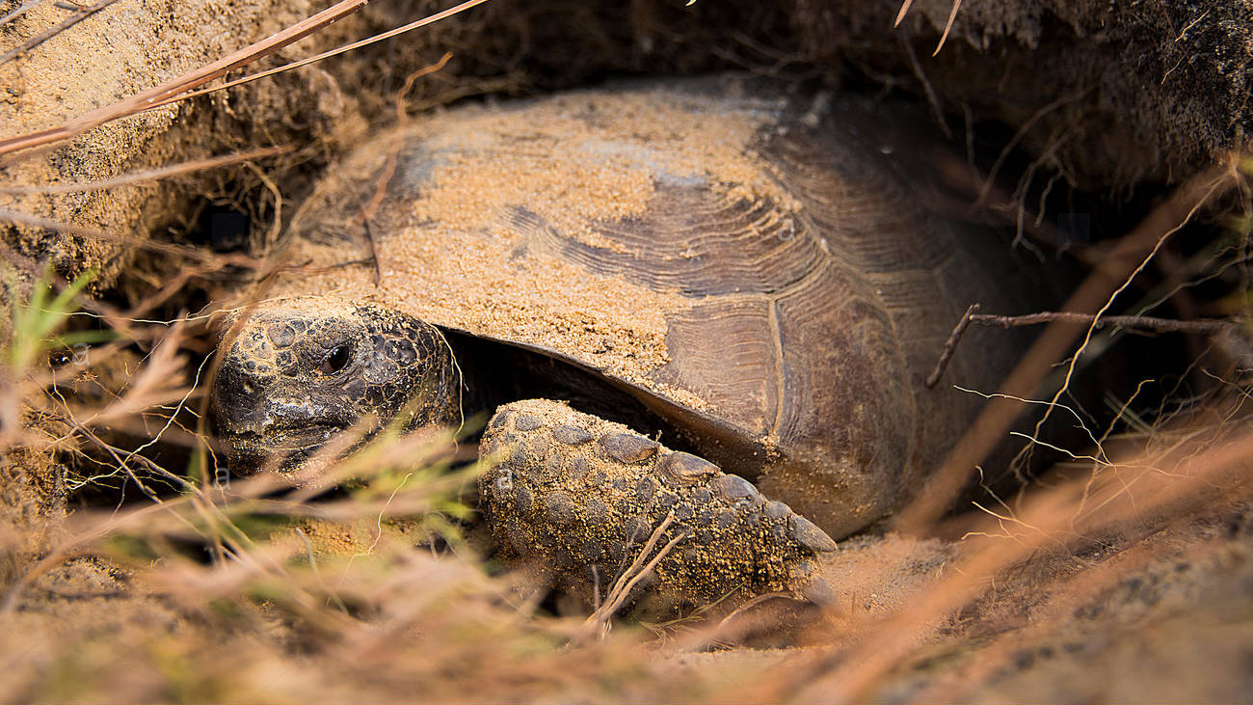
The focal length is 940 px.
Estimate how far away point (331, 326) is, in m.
0.224
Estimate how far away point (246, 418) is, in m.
0.213
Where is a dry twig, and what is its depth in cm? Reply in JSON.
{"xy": [1073, 319], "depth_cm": 22.0}
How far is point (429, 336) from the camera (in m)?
0.238
